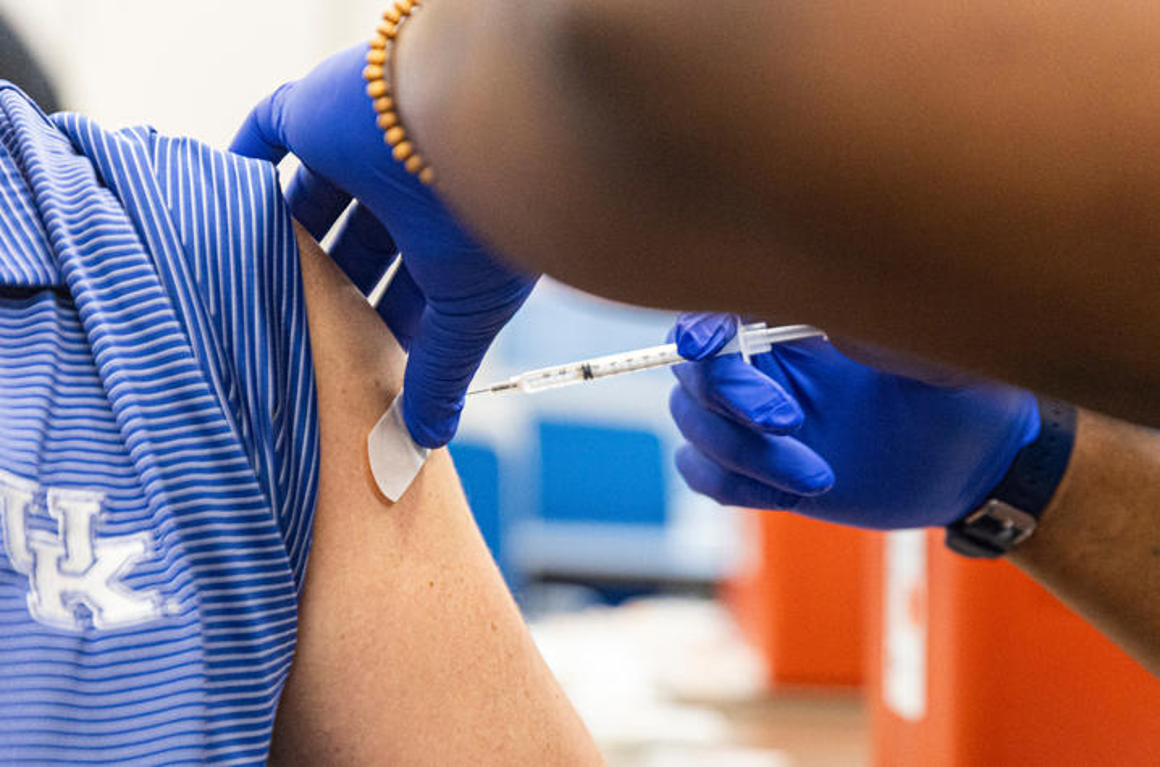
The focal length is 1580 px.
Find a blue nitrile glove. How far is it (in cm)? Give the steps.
Pixel: (414, 220)
Endpoints: (298, 81), (472, 375)
Size in the image = √((472 − 298)² + (375 − 81)²) = 342 px
Real size ≈ 13.1 cm
Distance = focal length × real size / size in the image = 1580 × 13.1 / 342 = 60.5 cm
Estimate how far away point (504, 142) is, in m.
0.404
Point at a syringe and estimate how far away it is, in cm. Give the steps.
Pixel: (648, 359)
Endpoints: (470, 391), (819, 330)
Size in the image = √((819 − 470)² + (391 − 330)²) = 354 px
Real size ≈ 16.1 cm
Distance = focal length × real size / size in the image = 1580 × 16.1 / 354 = 71.9 cm
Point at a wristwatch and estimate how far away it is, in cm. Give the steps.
Pixel: (1020, 490)
Endpoints: (973, 556), (1075, 409)
Size in the image = √((1075 − 973)² + (556 − 409)²) = 179 px
Real size ≈ 8.3 cm
Distance = focal length × real size / size in the image = 1580 × 8.3 / 179 = 73.3 cm
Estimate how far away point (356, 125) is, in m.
0.584
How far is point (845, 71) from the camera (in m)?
0.384
